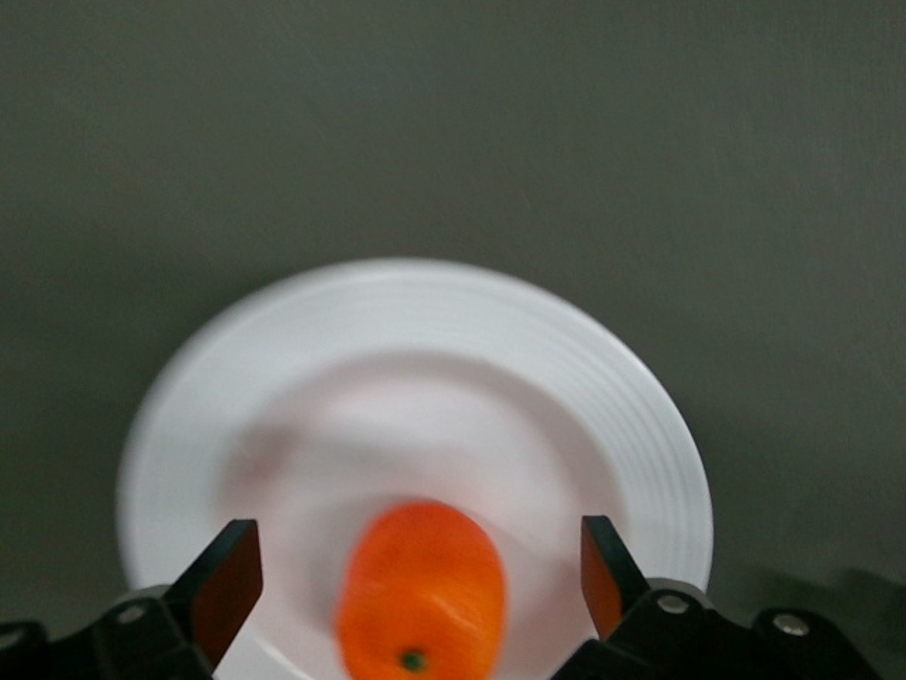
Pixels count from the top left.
- Work out how the tool tip must move in its own frame to touch the white plate at (x=566, y=369).
- 4.9 centimetres right, 5.1 centimetres up, 3.5 centimetres forward.
